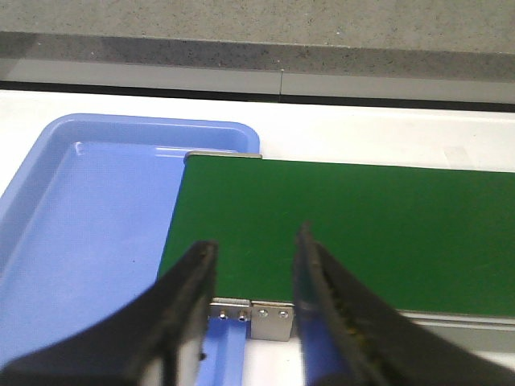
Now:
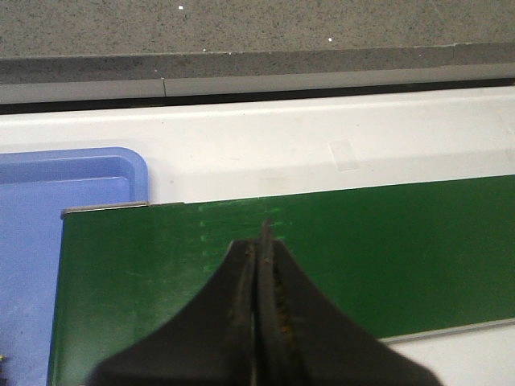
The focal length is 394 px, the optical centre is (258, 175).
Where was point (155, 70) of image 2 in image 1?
[278, 60]
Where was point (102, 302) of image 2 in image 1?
[211, 227]
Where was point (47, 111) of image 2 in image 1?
[179, 96]
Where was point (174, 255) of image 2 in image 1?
[281, 201]
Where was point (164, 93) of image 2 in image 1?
[280, 90]
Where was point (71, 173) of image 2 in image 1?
[192, 140]
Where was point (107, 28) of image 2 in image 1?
[243, 23]
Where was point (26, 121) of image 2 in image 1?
[161, 101]
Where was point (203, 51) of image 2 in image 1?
[325, 44]
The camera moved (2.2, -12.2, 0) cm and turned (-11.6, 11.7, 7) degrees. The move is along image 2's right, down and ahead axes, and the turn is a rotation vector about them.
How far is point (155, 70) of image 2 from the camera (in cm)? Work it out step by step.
Match in image 1: (278, 60)
Lens distortion: small
Corrected for the turn = (278, 60) rotated by (11.6, -11.7, -7) degrees = (174, -33)
Shift in y = -33 - 70 = -103 px
Pixels from centre = -33 - 175 = -208 px
Depth = (focal length × move down - pixels from centre × move ahead) / shift = (394 × (-12.2) - (-208) × 0) / (-103) = (-4806.8 - 0) / (-103) = -4806.8 / (-103) = 46.7 cm
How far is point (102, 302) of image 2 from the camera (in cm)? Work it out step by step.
Match in image 1: (211, 227)
Lens distortion: small
Corrected for the turn = (211, 227) rotated by (11.6, -11.7, -7) degrees = (129, 158)
Shift in y = 158 - 302 = -144 px
Pixels from centre = 158 - 175 = -17 px
Depth = (focal length × move down - pixels from centre × move ahead) / shift = (394 × (-12.2) - (-17) × 0) / (-144) = (-4806.8 - 0) / (-144) = -4806.8 / (-144) = 33.4 cm
